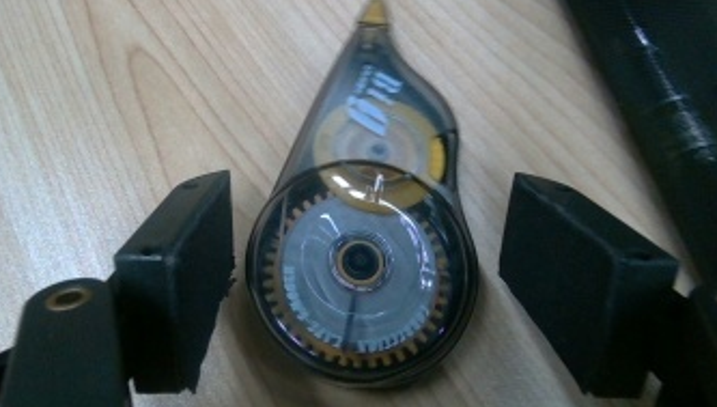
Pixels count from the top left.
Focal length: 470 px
Between the point at (543, 175) and the point at (194, 345), the one closer to the camera is the point at (194, 345).
Depth comparison of the point at (261, 82) and the point at (145, 276): the farther is the point at (261, 82).
The range from the camera to the point at (356, 115) is 3.7 inches.
Between the point at (194, 345) and the point at (356, 115), the distance is 2.1 inches.
From where the picture was taken, the point at (352, 147) is about 3.6 inches away.
